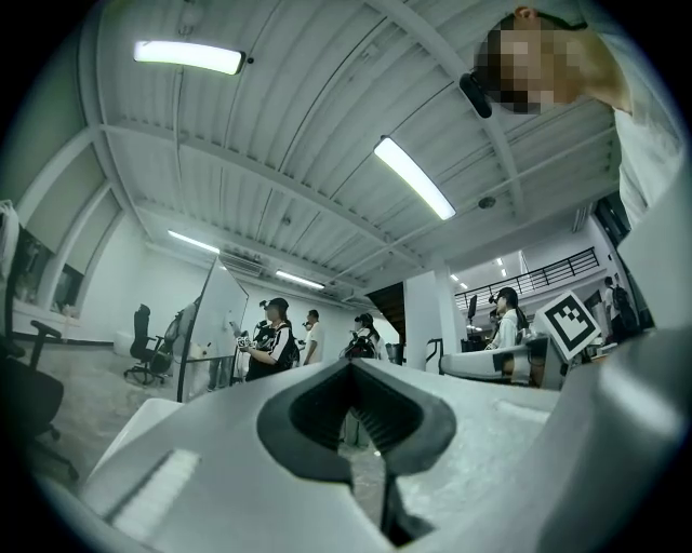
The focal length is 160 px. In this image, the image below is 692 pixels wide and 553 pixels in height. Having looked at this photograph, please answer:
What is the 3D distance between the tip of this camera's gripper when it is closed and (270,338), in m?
1.489

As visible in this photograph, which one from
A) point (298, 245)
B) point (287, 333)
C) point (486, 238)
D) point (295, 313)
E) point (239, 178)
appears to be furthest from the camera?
point (295, 313)

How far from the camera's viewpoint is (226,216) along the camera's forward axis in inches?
88.89

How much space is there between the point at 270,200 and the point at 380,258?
86.85 inches

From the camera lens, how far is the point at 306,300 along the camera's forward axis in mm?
4495

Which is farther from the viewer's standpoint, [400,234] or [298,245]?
[298,245]

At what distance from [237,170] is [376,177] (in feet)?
5.056

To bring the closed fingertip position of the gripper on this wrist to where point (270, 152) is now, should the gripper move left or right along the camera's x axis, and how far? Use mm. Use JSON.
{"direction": "left", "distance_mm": 843}

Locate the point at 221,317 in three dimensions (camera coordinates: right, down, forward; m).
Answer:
(-1.229, 0.396, 1.311)

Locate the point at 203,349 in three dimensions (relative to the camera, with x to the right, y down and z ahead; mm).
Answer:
(-1143, 581, 967)

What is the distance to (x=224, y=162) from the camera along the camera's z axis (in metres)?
1.252

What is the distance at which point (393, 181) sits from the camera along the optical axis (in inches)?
66.59

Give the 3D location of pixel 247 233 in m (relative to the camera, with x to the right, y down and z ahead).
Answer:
(-1.886, -0.789, 2.689)

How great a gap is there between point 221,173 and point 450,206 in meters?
2.775

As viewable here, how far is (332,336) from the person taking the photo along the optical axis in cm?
451.3

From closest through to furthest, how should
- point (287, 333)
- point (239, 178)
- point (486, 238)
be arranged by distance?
point (287, 333) < point (239, 178) < point (486, 238)

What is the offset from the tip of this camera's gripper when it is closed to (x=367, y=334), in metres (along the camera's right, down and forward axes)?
(0.206, 0.621, 1.699)

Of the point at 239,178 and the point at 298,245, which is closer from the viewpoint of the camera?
the point at 239,178

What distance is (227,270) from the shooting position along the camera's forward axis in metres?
1.357

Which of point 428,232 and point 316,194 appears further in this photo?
point 428,232

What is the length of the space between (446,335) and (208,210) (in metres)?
4.286

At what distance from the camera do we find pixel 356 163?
60.17 inches

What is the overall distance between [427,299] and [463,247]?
1268 mm

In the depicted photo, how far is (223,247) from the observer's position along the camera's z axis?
298.6 cm

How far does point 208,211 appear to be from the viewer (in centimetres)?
211.4

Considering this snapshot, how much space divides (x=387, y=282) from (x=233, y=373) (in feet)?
10.592

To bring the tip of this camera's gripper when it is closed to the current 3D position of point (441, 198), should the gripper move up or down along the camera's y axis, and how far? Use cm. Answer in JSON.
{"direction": "up", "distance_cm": 85.3}
